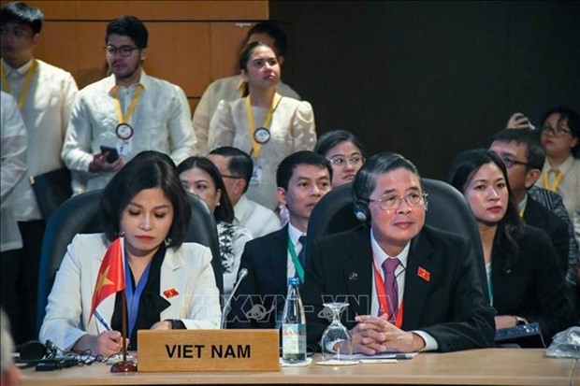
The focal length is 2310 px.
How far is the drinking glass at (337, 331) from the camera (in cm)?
747.4
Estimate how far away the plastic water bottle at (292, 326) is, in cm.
732.5
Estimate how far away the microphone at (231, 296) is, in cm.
825.4
